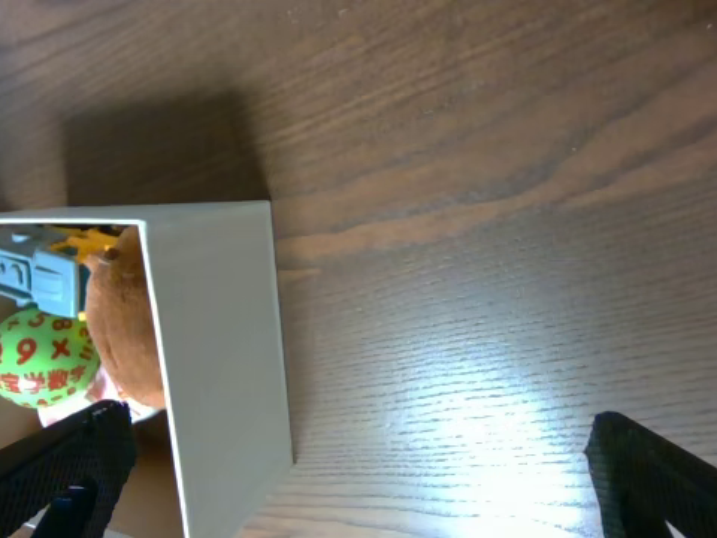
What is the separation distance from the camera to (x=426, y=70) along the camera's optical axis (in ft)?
0.821

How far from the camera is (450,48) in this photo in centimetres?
24.4

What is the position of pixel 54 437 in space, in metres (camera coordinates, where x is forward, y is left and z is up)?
(0.077, 0.049, -0.027)

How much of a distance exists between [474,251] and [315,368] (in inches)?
4.99

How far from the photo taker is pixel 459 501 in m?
0.292

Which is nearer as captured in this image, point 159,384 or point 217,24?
point 159,384

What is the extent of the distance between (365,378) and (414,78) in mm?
176

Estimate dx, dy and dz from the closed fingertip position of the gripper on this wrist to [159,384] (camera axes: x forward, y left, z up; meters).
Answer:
(0.149, 0.100, -0.024)

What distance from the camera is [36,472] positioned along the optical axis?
0.071 meters

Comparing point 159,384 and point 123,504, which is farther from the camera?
point 123,504

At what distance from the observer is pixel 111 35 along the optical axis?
1.052 ft

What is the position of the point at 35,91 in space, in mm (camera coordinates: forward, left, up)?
(356, 241, 132)

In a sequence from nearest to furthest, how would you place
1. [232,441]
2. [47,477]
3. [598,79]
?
[47,477] → [598,79] → [232,441]

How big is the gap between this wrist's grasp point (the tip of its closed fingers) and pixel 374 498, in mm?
249

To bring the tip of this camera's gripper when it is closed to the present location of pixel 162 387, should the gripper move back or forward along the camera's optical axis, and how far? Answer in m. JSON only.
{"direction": "forward", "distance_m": 0.150}

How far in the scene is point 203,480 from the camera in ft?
0.809

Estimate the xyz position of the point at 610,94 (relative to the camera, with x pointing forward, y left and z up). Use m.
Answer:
(0.222, -0.116, 0.080)

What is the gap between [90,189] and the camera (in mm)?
355

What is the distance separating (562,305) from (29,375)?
30.8 cm

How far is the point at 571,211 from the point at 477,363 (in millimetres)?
96

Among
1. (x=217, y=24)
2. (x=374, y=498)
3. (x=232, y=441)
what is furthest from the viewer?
(x=374, y=498)

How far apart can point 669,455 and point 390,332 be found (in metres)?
0.215

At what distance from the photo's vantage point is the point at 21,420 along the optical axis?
33.6 centimetres

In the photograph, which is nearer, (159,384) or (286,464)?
(159,384)

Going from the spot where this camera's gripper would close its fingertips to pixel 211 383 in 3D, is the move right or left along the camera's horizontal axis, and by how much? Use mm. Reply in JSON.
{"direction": "left", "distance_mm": 76}

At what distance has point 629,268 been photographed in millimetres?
233

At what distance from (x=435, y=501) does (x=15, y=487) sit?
10.82 inches
